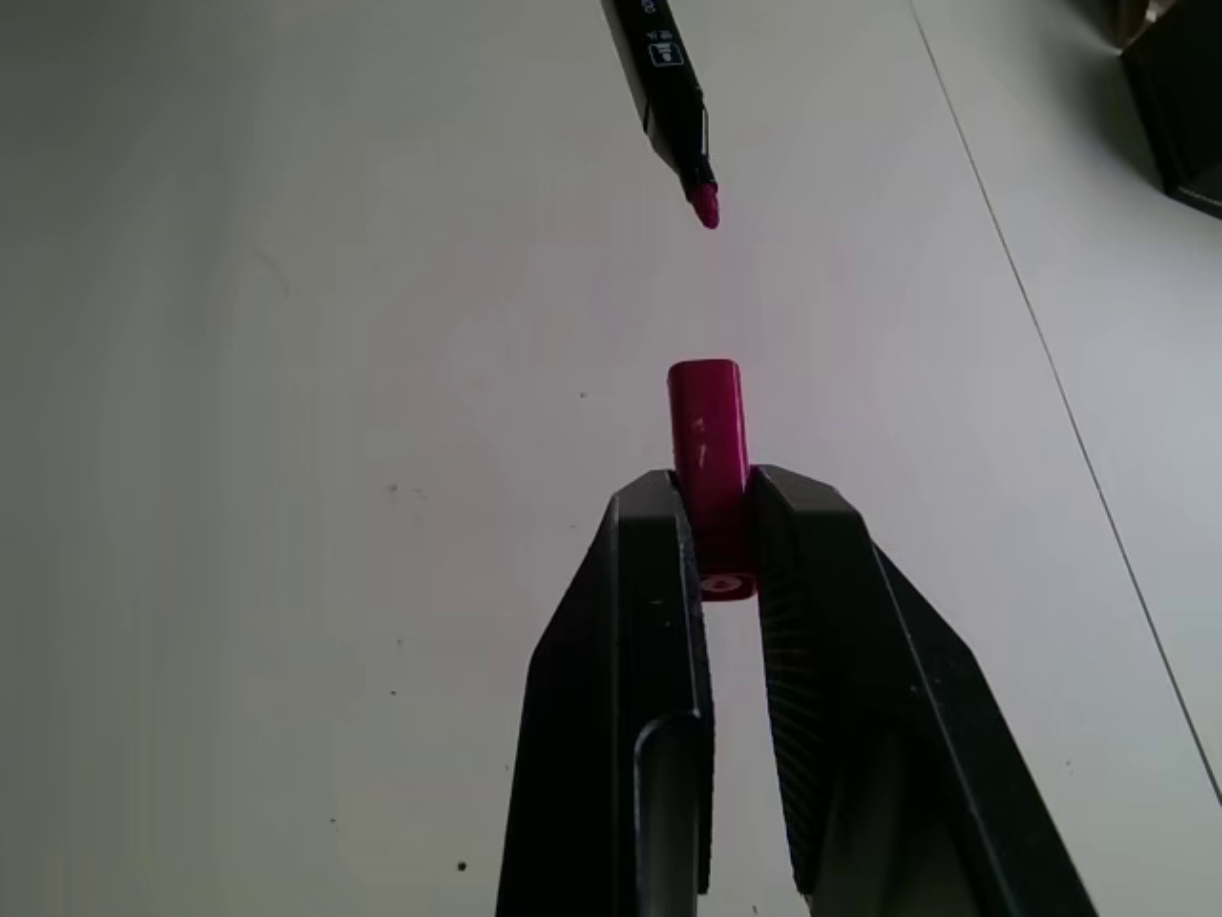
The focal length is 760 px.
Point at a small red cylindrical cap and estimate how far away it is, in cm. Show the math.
Pixel: (707, 386)
Edge pixels: (701, 362), (726, 601)
Size in the image = √((726 − 701)² + (601 − 362)²) = 240 px
True size ≈ 3.3 cm
Depth = focal length × true size / size in the image = 760 × 3.3 / 240 = 10.4 cm
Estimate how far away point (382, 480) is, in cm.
20.7
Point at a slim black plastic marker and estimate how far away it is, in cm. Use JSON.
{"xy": [652, 48], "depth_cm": 12.0}
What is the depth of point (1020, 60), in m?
0.391
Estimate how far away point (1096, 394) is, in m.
0.287
